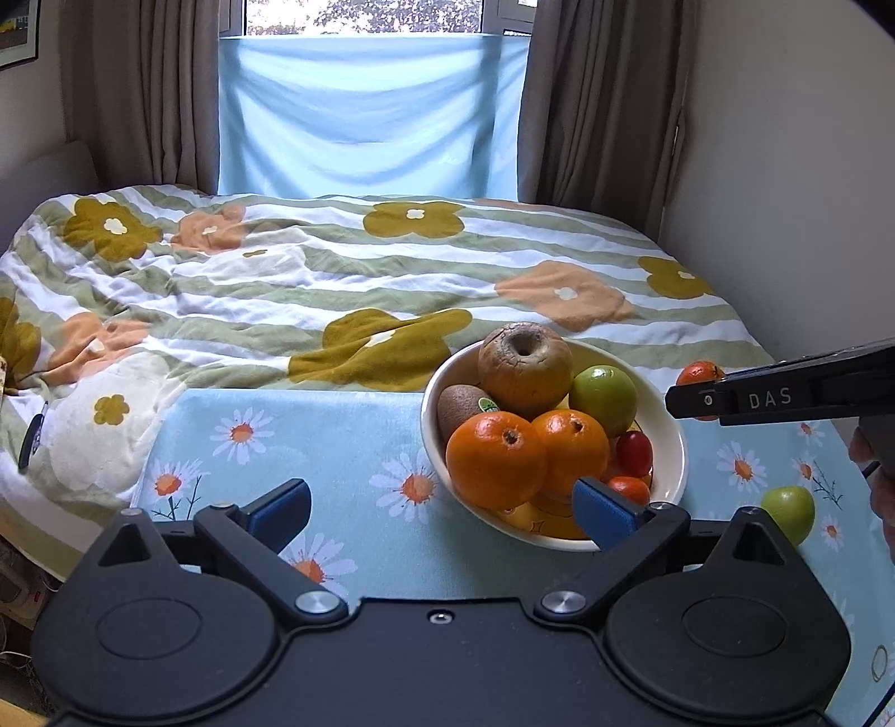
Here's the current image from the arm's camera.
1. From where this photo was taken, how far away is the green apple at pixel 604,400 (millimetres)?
280 millimetres
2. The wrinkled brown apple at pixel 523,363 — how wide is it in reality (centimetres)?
7.0 centimetres
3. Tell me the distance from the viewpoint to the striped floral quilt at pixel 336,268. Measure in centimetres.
85.0 centimetres
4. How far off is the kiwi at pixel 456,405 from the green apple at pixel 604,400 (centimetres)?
10.6 centimetres
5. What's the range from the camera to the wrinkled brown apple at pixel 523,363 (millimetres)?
281 millimetres
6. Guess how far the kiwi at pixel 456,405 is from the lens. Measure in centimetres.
27.6 centimetres
